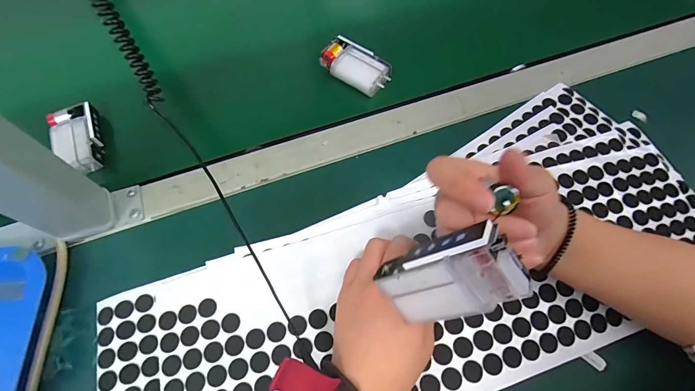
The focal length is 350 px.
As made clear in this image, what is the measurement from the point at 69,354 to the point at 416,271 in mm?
297

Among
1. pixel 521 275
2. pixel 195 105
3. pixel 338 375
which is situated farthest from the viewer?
pixel 195 105

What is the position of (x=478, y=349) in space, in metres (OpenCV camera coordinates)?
(0.099, 0.117, 0.264)

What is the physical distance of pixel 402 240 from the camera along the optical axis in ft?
0.841

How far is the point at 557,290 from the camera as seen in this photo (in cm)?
28.4

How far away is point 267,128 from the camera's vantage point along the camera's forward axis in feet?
2.798

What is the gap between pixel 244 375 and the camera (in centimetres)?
26.1

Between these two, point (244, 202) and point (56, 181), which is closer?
point (56, 181)

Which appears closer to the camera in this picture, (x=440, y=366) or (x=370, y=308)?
(x=370, y=308)

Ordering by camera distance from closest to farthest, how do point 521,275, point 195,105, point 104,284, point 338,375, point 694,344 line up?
point 521,275 → point 338,375 → point 694,344 → point 104,284 → point 195,105

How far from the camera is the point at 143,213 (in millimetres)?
334

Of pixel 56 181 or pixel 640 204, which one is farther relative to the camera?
pixel 640 204

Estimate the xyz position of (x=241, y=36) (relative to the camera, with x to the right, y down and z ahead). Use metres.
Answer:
(-0.240, -0.363, 0.790)

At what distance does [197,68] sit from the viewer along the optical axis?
0.769 meters

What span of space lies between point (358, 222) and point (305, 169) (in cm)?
9.2

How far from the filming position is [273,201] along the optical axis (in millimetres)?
334

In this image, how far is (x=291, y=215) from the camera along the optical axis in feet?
1.104

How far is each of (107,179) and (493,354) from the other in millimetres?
404

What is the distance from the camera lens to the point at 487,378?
257mm

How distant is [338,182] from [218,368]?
0.191 meters

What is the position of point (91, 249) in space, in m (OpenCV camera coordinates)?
(-0.234, 0.050, 0.318)

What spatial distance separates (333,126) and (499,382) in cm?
27.9

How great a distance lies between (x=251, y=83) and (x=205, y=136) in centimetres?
16.5
